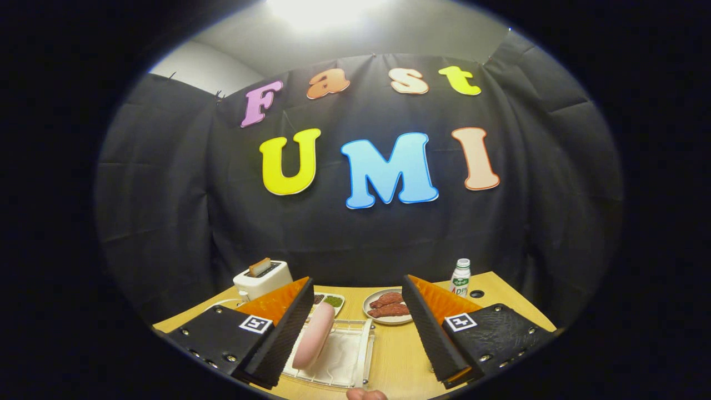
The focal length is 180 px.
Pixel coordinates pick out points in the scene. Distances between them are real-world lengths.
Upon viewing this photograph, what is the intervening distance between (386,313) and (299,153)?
76.8 cm

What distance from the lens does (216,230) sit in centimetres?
73.1

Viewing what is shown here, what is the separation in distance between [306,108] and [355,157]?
0.406 m

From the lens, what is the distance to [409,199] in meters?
0.659

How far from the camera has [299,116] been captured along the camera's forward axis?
73.1cm

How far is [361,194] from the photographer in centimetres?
69.1

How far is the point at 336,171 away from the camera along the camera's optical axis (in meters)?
0.706

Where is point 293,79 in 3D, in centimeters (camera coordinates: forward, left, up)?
(73.4, 38.6, 83.6)

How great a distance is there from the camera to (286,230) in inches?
28.72

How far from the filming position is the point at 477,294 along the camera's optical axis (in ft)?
1.529

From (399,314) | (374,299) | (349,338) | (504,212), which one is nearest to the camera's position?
(349,338)

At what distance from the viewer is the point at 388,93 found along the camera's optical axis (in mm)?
666

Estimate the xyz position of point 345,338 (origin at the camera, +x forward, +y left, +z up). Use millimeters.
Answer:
(353, 40, -391)

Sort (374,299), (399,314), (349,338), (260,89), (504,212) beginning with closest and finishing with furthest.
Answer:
(349,338), (399,314), (374,299), (504,212), (260,89)

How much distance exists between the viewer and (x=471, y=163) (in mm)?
612

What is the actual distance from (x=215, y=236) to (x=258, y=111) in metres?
0.802

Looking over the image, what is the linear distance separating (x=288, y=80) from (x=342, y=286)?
1.274 meters

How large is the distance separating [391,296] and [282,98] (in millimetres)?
1166

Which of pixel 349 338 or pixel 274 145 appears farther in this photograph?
pixel 274 145

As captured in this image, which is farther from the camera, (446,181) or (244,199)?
(244,199)

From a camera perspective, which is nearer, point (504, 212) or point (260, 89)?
point (504, 212)

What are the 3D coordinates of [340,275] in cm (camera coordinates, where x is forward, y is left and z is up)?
(70.8, 8.7, -32.9)

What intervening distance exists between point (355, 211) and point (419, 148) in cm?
37.3
